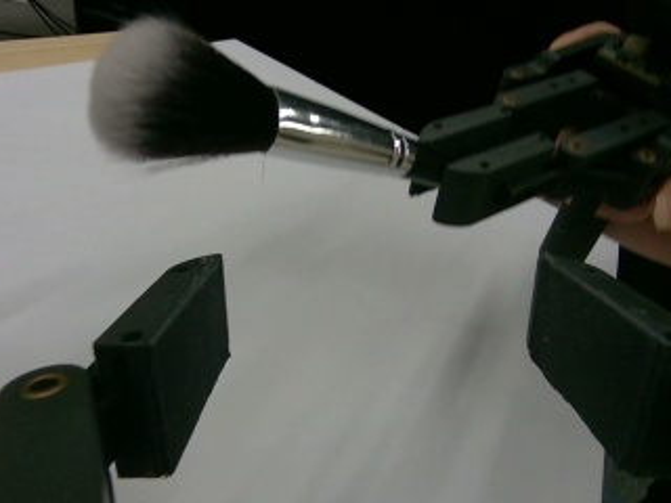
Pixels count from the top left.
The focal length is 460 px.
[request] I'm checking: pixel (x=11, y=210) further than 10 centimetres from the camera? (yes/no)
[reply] Yes
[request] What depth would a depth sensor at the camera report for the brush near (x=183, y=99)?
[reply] 7.8 centimetres
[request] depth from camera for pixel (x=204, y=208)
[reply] 31.8 centimetres
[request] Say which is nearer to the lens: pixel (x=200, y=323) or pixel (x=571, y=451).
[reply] Pixel (x=200, y=323)
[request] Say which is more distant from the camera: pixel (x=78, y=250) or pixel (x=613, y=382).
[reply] Pixel (x=78, y=250)
